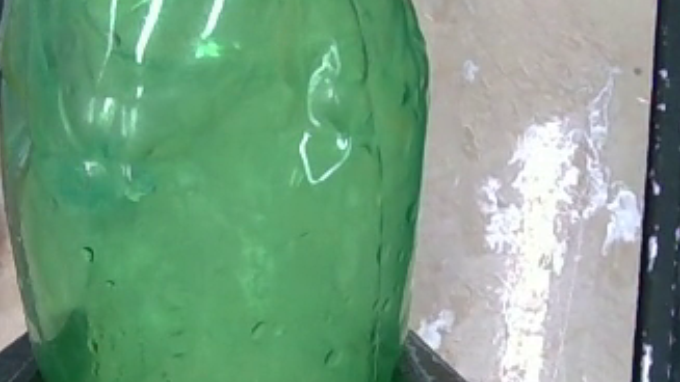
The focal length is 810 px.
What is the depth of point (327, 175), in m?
0.090
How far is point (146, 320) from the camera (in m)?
0.092
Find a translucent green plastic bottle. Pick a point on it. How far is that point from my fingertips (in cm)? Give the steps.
Where the fingertips would meet: pixel (226, 335), depth ≈ 14.8 cm
Translucent green plastic bottle: pixel (213, 48), depth ≈ 8.4 cm
Ahead = object depth - fingertip depth = 8.4 - 14.8 = -6.4 cm
Right of the fingertips ≈ 0.2 cm
Down from the fingertips ≈ -4.0 cm
Total distance = sqrt(ahead^2 + right^2 + down^2) = sqrt((-6.4)^2 + 0.2^2 + (-4.0)^2) = 7.5 cm
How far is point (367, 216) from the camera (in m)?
0.094
